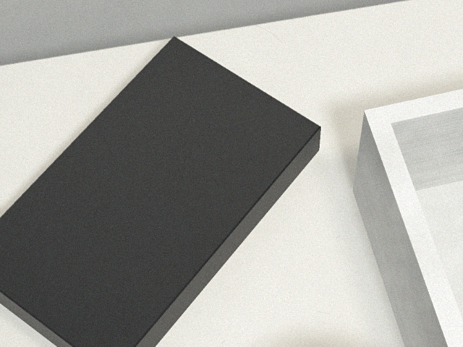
Query: Of the two, point (164, 16) and point (29, 249), which is closest to the camera?
A) point (29, 249)
B) point (164, 16)
Result: A)
Query: Tell me the distance between point (236, 178) and point (69, 220).
A) 2.4 cm
B) 8.2 cm
C) 4.4 cm
D) 15.2 cm
Result: B)
Query: If you measured straight from point (332, 92) to point (159, 265) with a ruler, what would you get?
A) 14.2 cm
B) 27.5 cm
Result: A)
Query: How far are point (164, 16) and point (29, 249) from each other?
A) 25.1 cm
B) 5.6 cm
C) 11.8 cm
Result: A)
Query: Quick one: depth of point (369, 332)?
A) 52.0 cm
B) 26.0 cm
Result: A)
Query: So how far away from us is point (332, 92) in this picture?
A) 58.6 cm
B) 17.1 cm
C) 31.6 cm
Result: A)
Query: Say the depth of point (69, 220).
A) 110.2 cm
B) 52.5 cm
Result: B)
Query: Let me know the depth of point (236, 178).
A) 91.3 cm
B) 53.4 cm
Result: B)
